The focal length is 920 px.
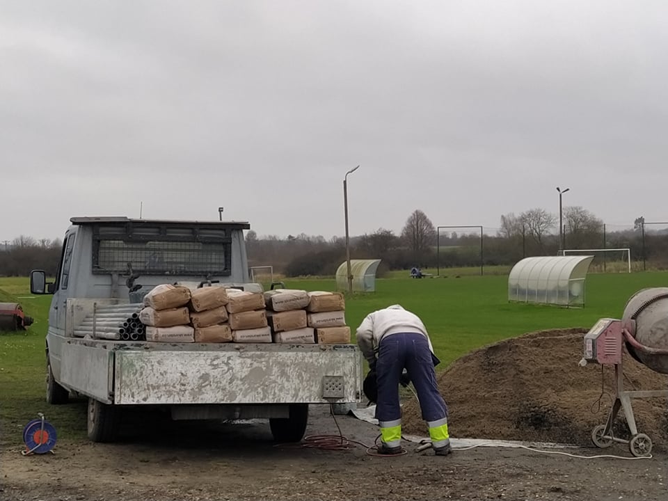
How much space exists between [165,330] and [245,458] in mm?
1582

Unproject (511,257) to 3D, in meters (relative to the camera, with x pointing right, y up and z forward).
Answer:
(14.90, -0.55, 77.50)

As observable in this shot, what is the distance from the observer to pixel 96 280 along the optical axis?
35.7ft

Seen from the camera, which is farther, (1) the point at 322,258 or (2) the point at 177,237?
(1) the point at 322,258

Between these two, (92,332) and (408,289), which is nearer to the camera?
(92,332)

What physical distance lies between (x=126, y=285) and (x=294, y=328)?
3117mm

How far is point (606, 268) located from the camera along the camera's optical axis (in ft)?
237

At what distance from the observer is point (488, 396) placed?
36.4ft

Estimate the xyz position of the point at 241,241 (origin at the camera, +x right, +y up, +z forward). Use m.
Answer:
(-1.16, 0.11, 11.63)

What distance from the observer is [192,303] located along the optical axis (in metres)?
8.36

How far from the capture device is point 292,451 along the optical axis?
941cm

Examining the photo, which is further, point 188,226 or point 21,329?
point 21,329

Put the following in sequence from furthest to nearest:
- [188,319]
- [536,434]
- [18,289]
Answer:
[18,289] → [536,434] → [188,319]

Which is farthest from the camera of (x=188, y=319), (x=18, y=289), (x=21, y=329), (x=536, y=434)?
(x=18, y=289)

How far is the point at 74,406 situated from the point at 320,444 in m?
4.37

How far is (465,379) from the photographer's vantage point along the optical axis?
38.6 ft

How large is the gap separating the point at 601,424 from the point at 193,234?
5233 millimetres

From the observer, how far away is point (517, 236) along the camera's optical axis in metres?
79.3

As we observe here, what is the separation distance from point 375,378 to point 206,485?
7.74ft

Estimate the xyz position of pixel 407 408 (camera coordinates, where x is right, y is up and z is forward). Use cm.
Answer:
(92, -198, 1156)

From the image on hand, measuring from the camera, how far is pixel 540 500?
685 cm

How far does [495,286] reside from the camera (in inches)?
2201

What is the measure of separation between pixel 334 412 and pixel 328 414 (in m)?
0.21
